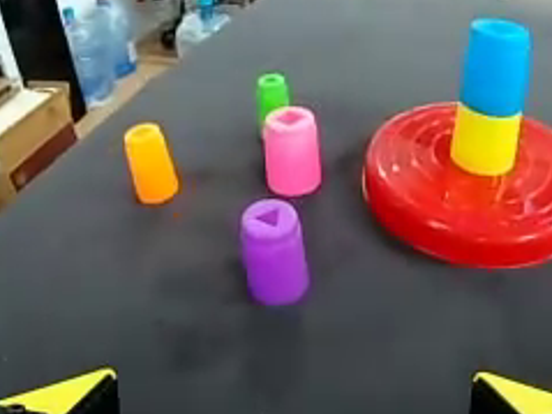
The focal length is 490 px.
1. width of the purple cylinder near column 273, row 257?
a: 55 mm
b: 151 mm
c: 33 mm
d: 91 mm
c: 33 mm
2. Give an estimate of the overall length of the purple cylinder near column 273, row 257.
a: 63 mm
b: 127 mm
a: 63 mm
